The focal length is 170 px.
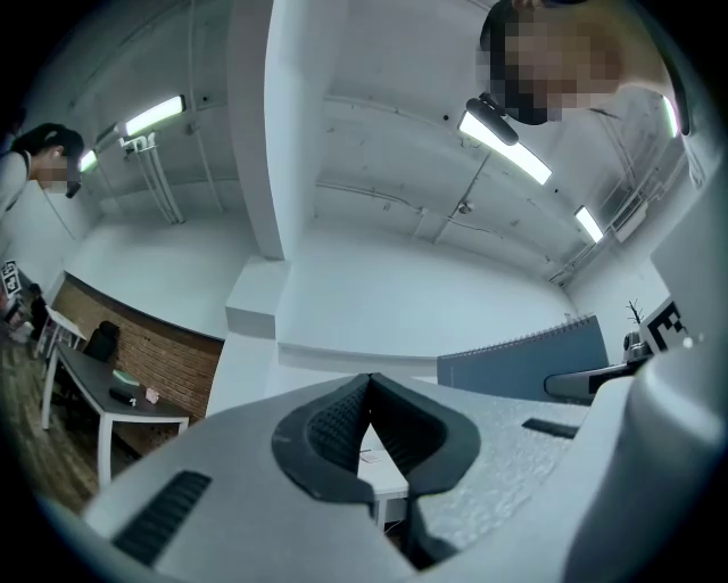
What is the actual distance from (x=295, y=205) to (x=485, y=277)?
8.361ft

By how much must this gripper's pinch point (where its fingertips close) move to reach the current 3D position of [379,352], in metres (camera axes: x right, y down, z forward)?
(0.101, 0.457, 1.217)

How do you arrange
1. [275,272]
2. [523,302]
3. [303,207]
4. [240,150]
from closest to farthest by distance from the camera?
1. [240,150]
2. [275,272]
3. [303,207]
4. [523,302]

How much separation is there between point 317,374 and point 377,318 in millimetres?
687

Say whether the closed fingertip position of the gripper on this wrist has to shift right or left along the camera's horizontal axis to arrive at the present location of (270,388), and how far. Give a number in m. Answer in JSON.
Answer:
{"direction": "left", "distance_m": 0.705}

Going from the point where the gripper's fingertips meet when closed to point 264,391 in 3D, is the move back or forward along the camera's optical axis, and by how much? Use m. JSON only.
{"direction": "forward", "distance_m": 0.866}

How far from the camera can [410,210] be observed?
200.4 cm

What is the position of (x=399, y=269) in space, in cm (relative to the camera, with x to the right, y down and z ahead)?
(38.2, -22.1, 189.5)

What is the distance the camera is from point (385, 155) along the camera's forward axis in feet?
5.467

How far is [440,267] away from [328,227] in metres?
1.513

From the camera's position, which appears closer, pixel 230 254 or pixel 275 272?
pixel 275 272

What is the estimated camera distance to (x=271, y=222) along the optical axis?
3.630ft

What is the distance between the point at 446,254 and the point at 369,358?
5.731 feet

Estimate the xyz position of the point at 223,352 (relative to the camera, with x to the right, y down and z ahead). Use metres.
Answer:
(-1.080, 0.483, 1.041)

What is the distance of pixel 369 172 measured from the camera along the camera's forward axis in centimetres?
184.6

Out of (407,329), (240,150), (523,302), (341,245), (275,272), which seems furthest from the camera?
(523,302)

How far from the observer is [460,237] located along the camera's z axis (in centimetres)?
223.9

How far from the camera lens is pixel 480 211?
205.7cm

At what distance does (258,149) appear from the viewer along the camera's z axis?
68.9cm

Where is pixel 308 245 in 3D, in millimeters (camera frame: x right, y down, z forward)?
(-636, -488, 1834)

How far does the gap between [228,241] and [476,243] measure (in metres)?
3.360

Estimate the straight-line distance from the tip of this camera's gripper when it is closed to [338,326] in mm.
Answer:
1321

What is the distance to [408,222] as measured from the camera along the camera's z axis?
214.5 centimetres

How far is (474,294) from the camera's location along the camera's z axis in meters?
1.937

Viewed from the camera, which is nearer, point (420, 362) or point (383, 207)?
point (420, 362)

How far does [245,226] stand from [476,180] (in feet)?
9.319

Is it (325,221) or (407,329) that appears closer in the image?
(407,329)
